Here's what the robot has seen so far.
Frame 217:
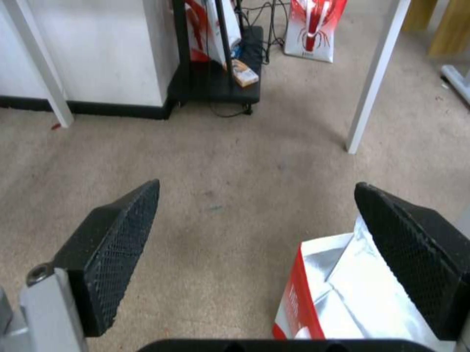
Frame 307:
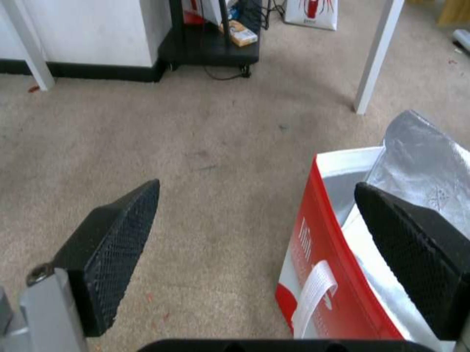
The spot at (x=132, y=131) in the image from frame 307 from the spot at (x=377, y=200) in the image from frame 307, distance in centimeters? 81.8 cm
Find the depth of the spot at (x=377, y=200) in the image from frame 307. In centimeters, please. 10.3 cm
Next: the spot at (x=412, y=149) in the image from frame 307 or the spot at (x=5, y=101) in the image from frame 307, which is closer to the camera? The spot at (x=412, y=149) in the image from frame 307
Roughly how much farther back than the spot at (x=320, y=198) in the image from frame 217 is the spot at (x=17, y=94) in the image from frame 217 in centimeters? 26.8 cm
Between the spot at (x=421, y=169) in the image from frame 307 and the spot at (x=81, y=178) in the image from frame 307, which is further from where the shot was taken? The spot at (x=81, y=178) in the image from frame 307
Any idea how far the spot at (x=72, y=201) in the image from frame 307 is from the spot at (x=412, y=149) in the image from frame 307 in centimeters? 75.3 cm
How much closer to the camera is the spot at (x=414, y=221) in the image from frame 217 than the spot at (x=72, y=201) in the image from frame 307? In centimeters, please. 54.0 cm
